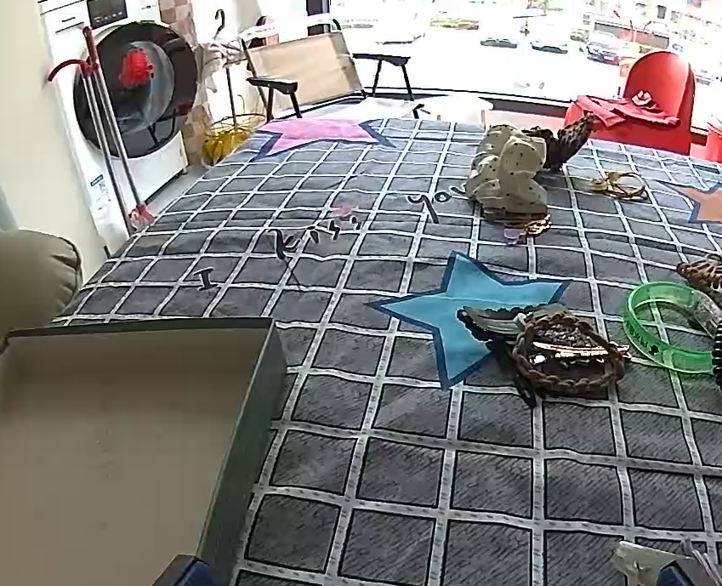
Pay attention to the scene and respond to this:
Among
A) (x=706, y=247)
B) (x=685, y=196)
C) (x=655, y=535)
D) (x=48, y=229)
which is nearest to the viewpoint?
(x=655, y=535)

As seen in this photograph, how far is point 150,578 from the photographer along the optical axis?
0.625 feet

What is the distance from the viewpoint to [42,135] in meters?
1.02

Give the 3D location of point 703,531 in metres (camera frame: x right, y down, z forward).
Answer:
(0.155, 0.102, 0.183)

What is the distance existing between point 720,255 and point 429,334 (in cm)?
26.9

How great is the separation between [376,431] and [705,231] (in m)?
0.36

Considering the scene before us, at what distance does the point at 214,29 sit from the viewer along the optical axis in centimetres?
188.9

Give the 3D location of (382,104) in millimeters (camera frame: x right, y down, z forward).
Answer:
(56, -662, 1751)

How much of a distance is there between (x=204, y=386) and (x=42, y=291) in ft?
1.36

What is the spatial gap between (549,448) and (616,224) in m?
0.26

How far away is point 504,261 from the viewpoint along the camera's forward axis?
36.3 cm

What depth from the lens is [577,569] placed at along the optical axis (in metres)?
0.18

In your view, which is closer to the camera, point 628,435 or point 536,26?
point 628,435

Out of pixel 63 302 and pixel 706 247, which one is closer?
pixel 706 247

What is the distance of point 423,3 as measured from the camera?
1980mm

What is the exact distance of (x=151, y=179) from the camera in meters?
1.88

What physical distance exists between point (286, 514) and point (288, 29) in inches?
72.91

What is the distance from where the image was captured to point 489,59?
6.707 ft

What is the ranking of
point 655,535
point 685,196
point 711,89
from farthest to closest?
point 711,89 > point 685,196 > point 655,535

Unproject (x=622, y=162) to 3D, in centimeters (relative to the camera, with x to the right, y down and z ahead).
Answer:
(28.9, -16.3, 53.9)

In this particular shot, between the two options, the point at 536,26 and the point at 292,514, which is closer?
the point at 292,514

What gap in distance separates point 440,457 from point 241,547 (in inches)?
3.98

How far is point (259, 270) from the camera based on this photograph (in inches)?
15.11
